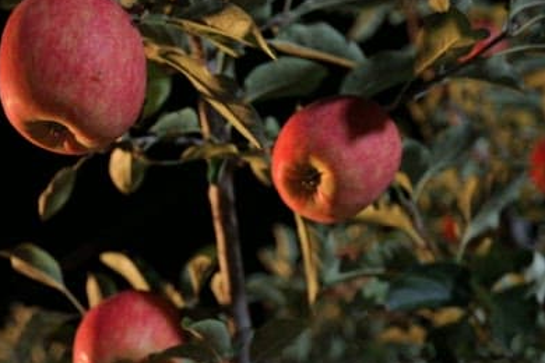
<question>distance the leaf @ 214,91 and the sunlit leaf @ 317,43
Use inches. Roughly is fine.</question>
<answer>Roughly 6 in</answer>
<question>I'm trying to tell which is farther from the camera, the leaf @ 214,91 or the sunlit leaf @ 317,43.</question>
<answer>The sunlit leaf</answer>
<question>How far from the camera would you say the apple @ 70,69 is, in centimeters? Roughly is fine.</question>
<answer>Roughly 65 cm</answer>
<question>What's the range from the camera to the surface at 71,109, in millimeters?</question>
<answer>Roughly 658 mm</answer>
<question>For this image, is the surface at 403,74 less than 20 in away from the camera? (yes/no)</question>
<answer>No</answer>
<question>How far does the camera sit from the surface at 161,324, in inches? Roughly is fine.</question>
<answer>Roughly 32 in</answer>
